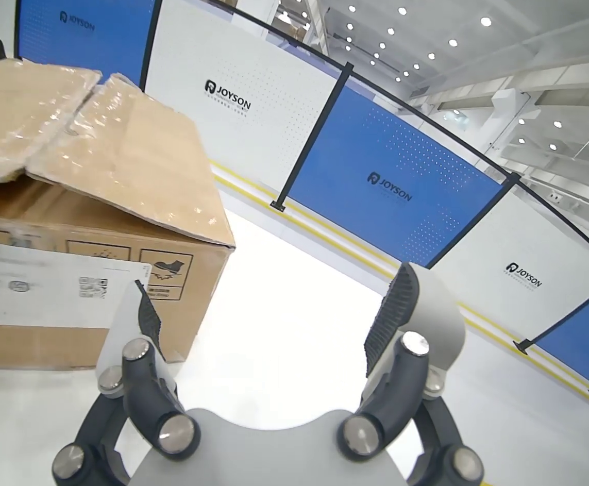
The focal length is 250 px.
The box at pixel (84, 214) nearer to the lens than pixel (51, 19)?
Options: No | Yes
Yes
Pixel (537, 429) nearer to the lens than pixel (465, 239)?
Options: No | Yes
Yes
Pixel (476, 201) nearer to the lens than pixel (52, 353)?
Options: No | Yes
No
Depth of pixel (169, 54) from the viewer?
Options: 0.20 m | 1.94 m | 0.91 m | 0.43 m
1.94 m
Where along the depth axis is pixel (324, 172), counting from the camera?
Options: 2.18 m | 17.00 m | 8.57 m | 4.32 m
2.18 m
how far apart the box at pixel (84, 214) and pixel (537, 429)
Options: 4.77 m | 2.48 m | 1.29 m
2.48 m
